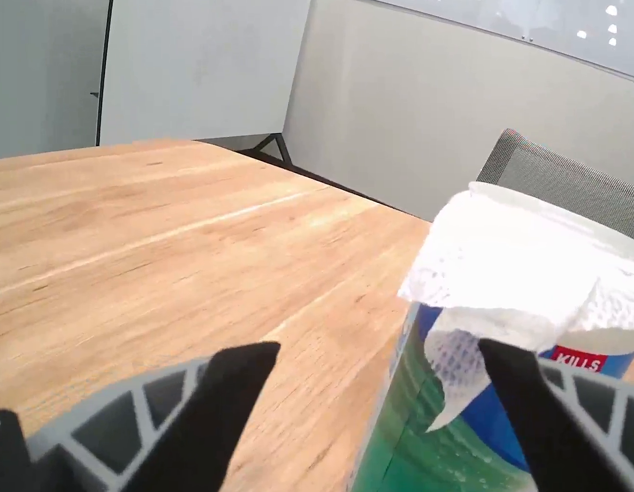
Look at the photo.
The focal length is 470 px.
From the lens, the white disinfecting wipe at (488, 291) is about 15.1 centimeters away.
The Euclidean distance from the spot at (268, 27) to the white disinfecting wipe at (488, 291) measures 251.1 centimeters.
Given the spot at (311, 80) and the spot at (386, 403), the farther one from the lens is the spot at (311, 80).
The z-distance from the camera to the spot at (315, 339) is 44.4 centimeters.
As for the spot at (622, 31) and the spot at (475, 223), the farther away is the spot at (622, 31).
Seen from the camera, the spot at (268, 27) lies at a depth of 236.2 centimeters.
